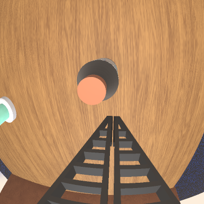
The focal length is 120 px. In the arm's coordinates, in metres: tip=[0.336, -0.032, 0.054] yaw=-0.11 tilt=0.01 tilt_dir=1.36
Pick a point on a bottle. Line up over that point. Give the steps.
Bottle: at (94, 84)
Going straight down, the gripper lands at: (114, 83)
Gap right in the picture ~ -0.020 m
Gap up in the picture ~ 0.034 m
Picture right, in the arm's axes = (cos(yaw), sin(yaw)) = (cos(-0.11), sin(-0.11)) = (0.994, -0.110)
Picture up, in the arm's axes = (-sin(yaw), cos(yaw)) = (0.110, 0.994)
Move = gap right * picture right + gap up * picture up = -0.020 * (0.994, -0.110) + 0.034 * (0.110, 0.994) = (-0.016, 0.036) m
Goal = tip + move = (0.336, -0.032) + (-0.016, 0.036) = (0.320, 0.004) m
Distance to move = sqrt((-0.016)**2 + 0.036**2) = 0.039 m
Lined up already (within 0.02 m)? 0.039 >= 0.02, so no
